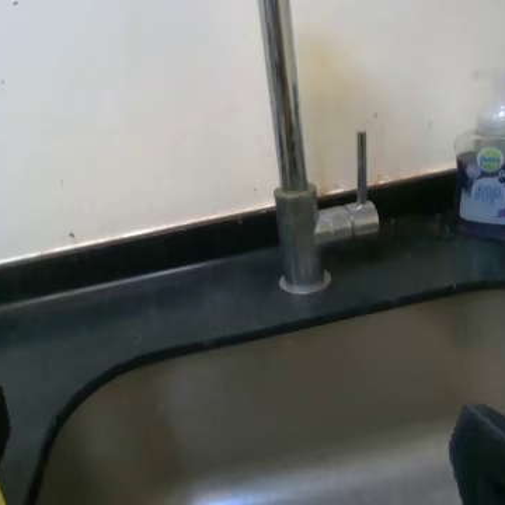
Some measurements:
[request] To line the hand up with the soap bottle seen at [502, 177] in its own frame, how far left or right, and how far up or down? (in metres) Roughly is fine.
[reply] right 0.25 metres / down 0.07 metres
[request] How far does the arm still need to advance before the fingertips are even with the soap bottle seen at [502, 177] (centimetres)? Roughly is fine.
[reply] 35 centimetres
